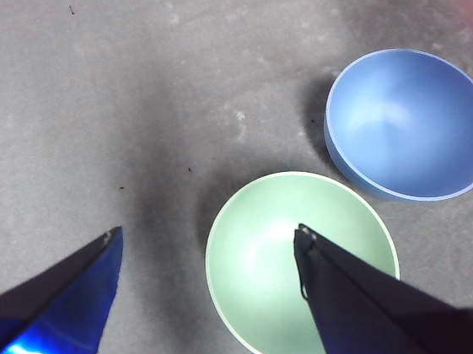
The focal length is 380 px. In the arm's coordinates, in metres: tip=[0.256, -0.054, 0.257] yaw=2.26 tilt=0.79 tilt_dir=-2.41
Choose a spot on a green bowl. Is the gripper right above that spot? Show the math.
Green bowl: at (250, 267)
Going straight down, the gripper lands at: (220, 292)
Error right in the picture ≈ 0.028 m
Error up in the picture ≈ 0.028 m
Picture right, in the arm's axes = (cos(yaw), sin(yaw)) = (cos(2.26), sin(2.26)) = (-0.636, 0.772)
Picture up, in the arm's axes = (-sin(yaw), cos(yaw)) = (-0.772, -0.636)
Move = error right × picture right + error up × picture up = 0.028 × (-0.636, 0.772) + 0.028 × (-0.772, -0.636) = (-0.039, 0.004) m
Goal = tip + move = (0.256, -0.054) + (-0.039, 0.004) = (0.217, -0.050) m
Length of the move = √((-0.039)² + 0.004²) = 0.039 m
Lined up (within 0.02 m)? 0.039 ≥ 0.02, so no
